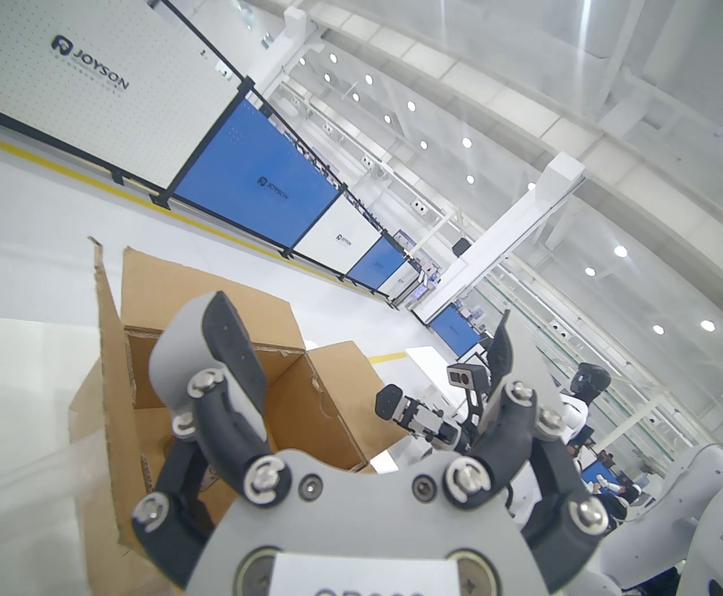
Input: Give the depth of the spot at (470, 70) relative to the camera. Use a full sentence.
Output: The camera is separated from the spot at (470, 70) by 7337 millimeters.
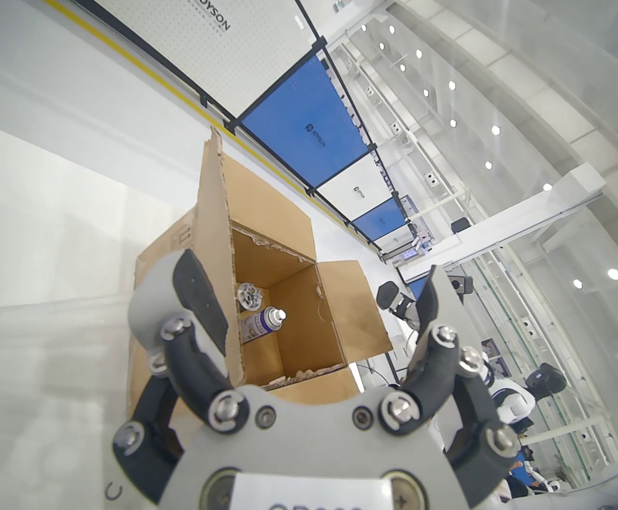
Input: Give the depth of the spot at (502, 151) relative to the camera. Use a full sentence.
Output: The camera is separated from the spot at (502, 151) by 6861 millimeters.
